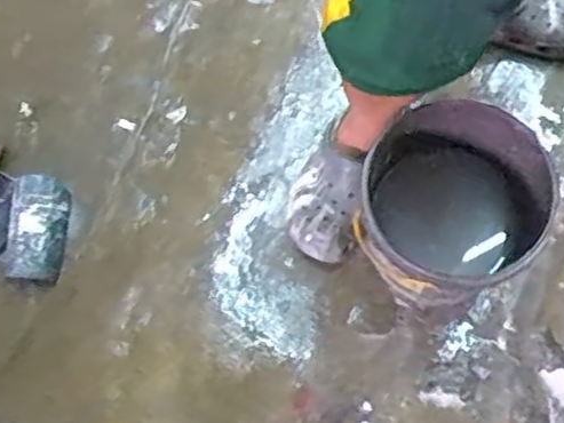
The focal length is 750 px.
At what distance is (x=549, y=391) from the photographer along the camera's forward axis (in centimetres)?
103.1

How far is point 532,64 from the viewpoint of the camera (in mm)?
1185

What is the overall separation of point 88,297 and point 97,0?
20.26 inches

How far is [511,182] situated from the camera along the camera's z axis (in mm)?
972

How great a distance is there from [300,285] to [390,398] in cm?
20.6

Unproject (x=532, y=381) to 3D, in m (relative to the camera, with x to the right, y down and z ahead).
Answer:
(0.348, 0.236, 1.038)

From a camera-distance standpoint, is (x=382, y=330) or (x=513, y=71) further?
(x=513, y=71)

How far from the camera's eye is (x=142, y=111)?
120.2 centimetres

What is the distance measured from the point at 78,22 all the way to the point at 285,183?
0.442 metres

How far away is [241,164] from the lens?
3.878ft

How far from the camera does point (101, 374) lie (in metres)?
1.043

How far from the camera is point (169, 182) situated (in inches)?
46.65

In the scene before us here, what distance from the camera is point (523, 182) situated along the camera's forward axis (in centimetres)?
96.2

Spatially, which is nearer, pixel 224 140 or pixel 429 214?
pixel 429 214

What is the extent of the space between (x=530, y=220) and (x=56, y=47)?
787 mm

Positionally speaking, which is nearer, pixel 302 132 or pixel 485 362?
pixel 485 362

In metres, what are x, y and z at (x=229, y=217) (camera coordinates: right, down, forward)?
(-0.081, 0.010, 1.164)

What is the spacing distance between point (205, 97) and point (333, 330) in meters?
0.420

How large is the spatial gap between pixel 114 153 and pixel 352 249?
15.87 inches

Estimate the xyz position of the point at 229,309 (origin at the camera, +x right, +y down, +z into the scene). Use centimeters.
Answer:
(-7.6, 14.2, 109.1)

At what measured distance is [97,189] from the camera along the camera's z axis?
1163mm
